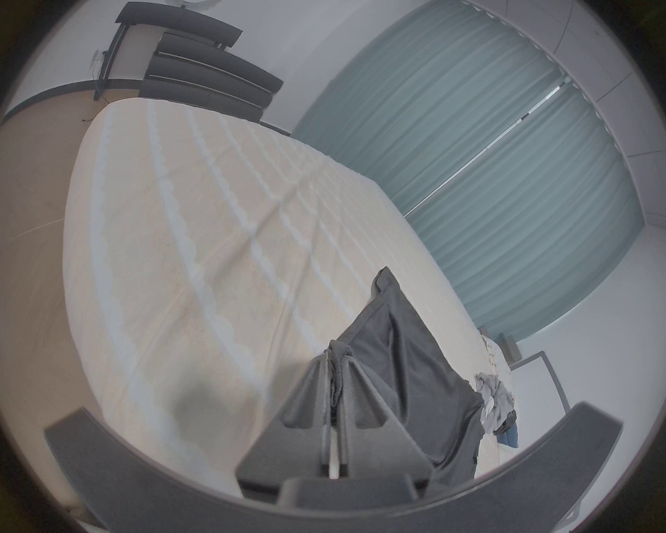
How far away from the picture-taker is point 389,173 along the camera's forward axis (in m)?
1.470

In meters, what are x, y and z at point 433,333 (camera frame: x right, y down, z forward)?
(0.262, 0.173, 0.409)

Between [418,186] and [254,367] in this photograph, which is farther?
[418,186]

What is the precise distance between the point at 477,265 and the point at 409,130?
1.307 m

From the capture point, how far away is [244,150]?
0.282 metres

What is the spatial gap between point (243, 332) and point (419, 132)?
1833mm

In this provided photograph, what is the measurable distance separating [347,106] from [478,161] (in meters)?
1.352

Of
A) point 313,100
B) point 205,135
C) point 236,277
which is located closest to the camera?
point 236,277

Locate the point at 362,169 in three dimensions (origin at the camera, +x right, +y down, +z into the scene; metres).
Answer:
(0.294, -0.929, 1.583)

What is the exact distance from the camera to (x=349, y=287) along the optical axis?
27.0cm

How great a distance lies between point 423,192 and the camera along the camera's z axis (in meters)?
1.373

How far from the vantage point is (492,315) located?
4.282ft

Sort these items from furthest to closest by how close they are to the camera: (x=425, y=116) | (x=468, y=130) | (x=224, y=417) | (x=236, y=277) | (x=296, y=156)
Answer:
(x=425, y=116) > (x=468, y=130) > (x=296, y=156) > (x=236, y=277) > (x=224, y=417)

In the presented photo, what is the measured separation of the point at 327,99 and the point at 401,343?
7.603 ft

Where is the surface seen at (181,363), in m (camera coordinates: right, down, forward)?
(-0.102, 0.066, 0.090)

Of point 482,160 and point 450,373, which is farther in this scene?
point 482,160

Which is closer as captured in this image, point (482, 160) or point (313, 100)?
point (482, 160)

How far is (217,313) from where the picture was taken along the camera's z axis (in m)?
0.128

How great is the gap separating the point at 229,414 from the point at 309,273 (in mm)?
170

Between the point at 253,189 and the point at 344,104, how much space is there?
1991 millimetres

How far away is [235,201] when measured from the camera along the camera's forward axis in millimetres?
203

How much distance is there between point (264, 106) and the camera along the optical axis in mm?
1373

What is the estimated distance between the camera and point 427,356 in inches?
11.91
